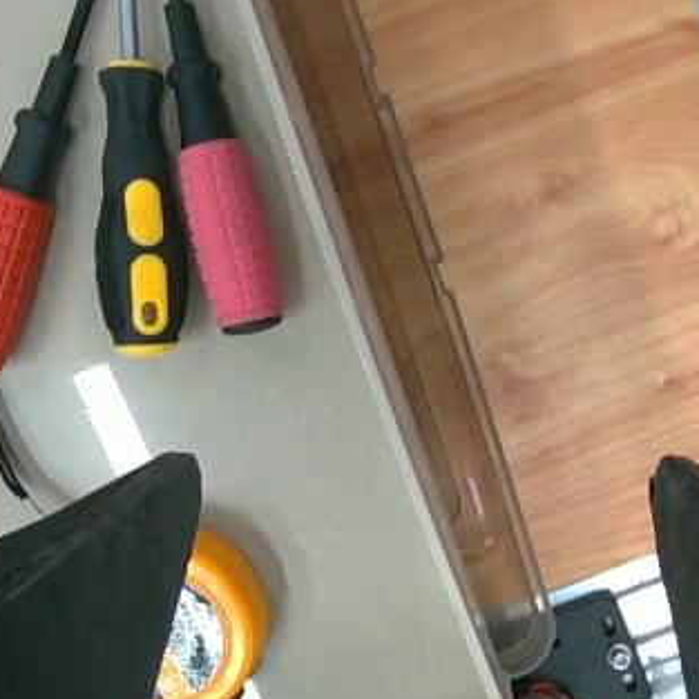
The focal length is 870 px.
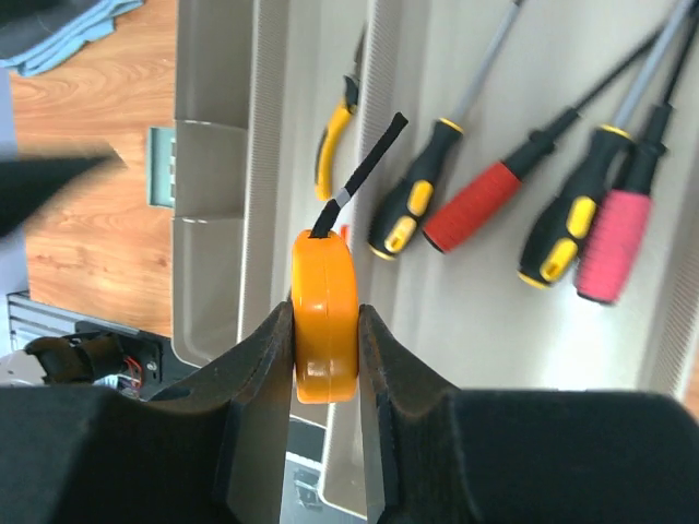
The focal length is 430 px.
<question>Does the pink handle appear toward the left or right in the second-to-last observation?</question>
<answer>Left.</answer>
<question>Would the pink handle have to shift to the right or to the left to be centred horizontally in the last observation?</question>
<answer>Left.</answer>
